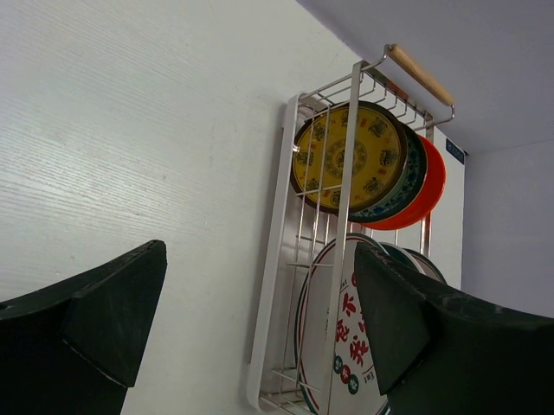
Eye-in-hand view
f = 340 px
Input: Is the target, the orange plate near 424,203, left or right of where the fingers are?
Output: right
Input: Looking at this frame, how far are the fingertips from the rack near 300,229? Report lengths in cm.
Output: ~32.9 cm
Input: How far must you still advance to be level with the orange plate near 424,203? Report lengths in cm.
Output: ~20.3 cm
